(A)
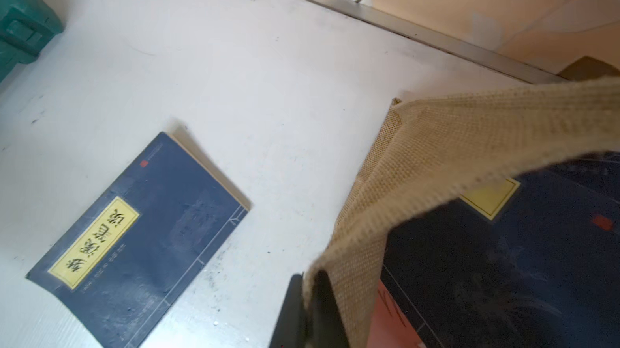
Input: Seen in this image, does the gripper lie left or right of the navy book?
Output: right
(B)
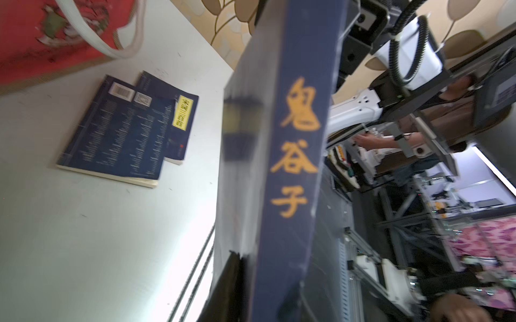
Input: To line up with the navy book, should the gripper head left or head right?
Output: left
